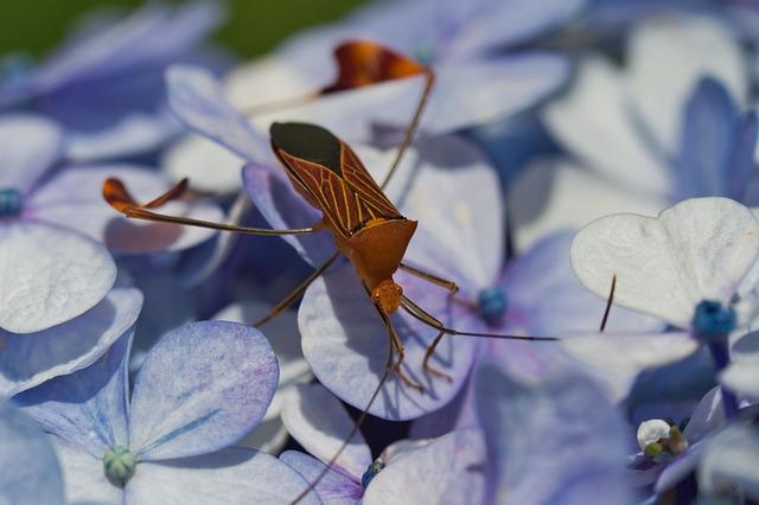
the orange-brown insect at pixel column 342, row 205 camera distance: 14.2 cm.
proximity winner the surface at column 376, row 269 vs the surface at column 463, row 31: The surface at column 376, row 269.
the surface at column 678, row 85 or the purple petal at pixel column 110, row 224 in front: The purple petal at pixel column 110, row 224.
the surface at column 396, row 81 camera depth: 16.6 cm.
